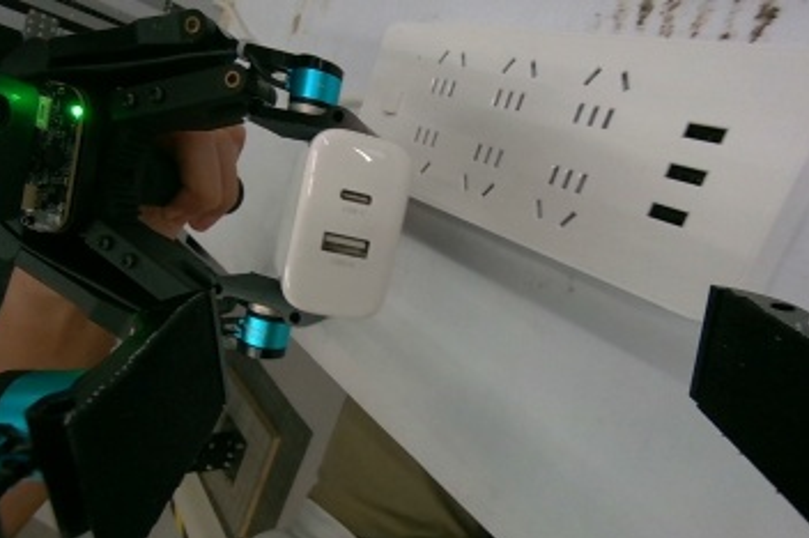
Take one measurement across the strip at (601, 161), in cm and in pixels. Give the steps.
Physical size ≈ 8.9 cm
Endpoints: (593, 274), (611, 38)
Size in pixels = √((611 − 593)² + (274 − 38)²) = 237 px
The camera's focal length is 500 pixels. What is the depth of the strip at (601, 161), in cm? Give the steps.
Distance = focal length × physical size ÷ size in pixels = 500 × 8.9 ÷ 237 = 18.8 cm
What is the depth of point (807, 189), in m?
0.153
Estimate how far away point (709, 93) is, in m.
0.161
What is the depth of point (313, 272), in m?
0.127
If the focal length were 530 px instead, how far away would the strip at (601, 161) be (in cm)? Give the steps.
Distance = focal length × physical size ÷ size in pixels = 530 × 8.9 ÷ 237 = 19.9 cm
